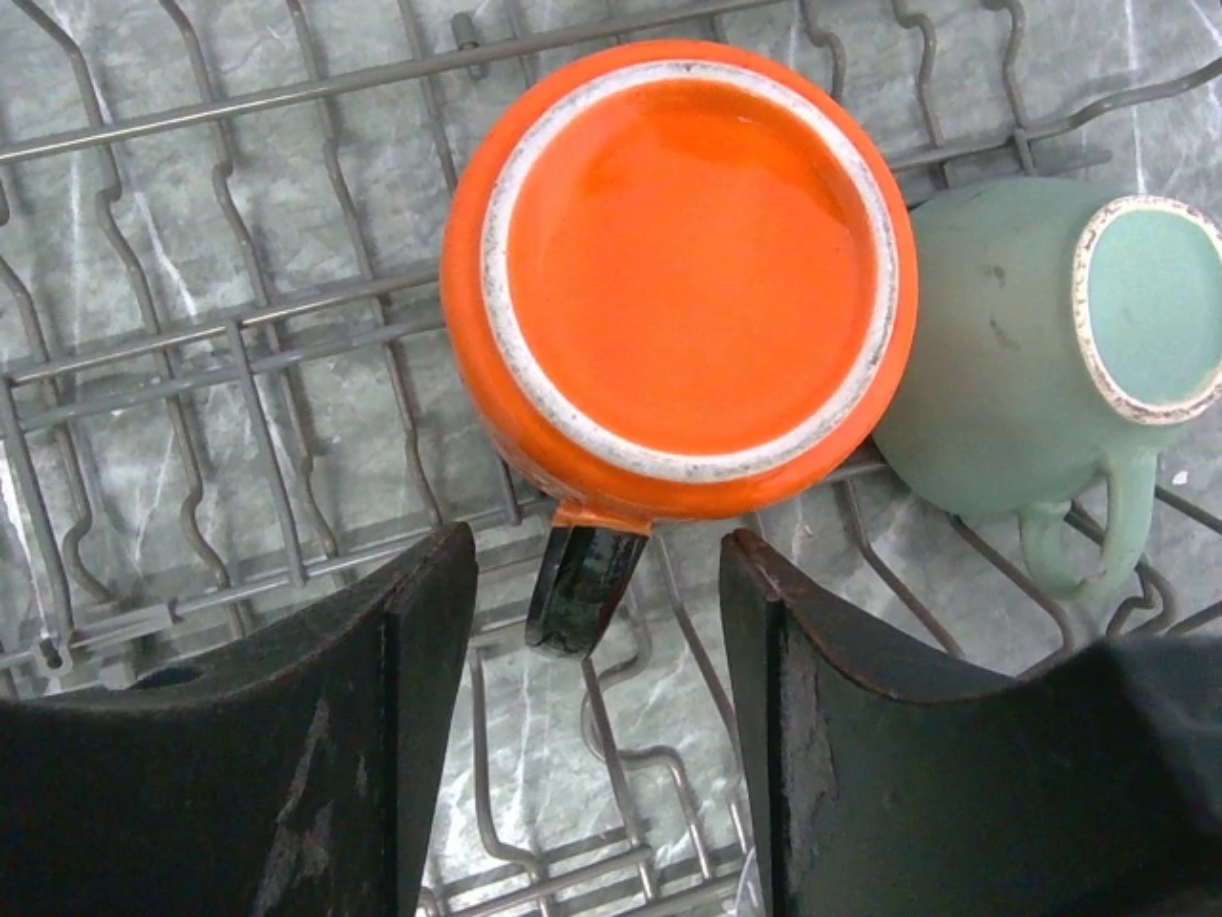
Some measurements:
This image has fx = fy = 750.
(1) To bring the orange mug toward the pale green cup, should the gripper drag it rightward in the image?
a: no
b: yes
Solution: b
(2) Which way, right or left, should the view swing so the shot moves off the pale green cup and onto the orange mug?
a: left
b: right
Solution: a
